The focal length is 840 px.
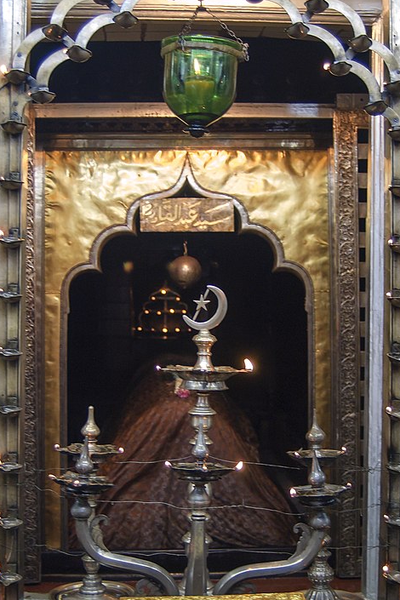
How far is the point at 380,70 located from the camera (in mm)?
4532

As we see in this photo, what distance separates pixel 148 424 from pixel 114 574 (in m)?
1.20

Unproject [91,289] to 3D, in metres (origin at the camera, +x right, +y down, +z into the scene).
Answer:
(-1.15, -0.11, 8.93)

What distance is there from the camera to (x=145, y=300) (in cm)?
910

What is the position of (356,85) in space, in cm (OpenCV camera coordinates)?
(117, -161, 633)

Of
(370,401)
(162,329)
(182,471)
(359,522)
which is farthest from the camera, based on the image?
(162,329)

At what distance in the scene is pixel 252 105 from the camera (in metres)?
5.85

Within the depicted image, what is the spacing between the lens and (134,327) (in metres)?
9.10

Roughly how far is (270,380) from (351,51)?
5.41 m

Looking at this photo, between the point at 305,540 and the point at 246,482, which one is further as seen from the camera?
the point at 246,482

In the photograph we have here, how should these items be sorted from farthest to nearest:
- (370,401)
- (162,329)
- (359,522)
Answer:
(162,329)
(359,522)
(370,401)

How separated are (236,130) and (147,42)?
950 mm

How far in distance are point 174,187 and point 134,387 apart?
255cm

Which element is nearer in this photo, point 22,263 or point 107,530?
point 22,263

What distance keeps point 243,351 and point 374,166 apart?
15.9ft

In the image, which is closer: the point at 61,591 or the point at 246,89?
the point at 61,591

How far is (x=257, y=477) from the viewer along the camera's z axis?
6491 millimetres

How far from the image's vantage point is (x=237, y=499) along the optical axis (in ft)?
20.3

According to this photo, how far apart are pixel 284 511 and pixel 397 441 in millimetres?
2385

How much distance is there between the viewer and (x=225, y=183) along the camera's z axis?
6034mm

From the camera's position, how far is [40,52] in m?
6.08

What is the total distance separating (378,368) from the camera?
4680 mm

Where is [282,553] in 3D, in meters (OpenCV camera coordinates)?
(0.57, 1.75, 5.83)
